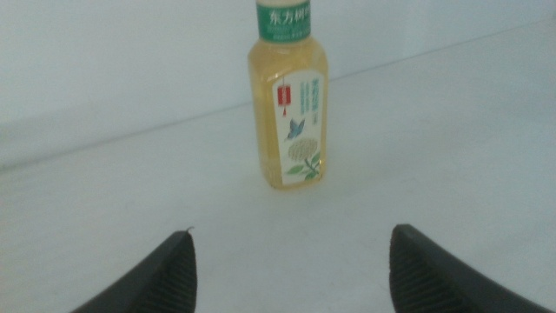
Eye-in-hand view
Q1. is it lined up with the bottle at (288, 64) within 5 cm or not
A1. yep

Q2. How far ahead, along the approach direction, is the bottle at (288, 64) from the gripper fingers? No need to be exact.
A2. Approximately 21 cm.

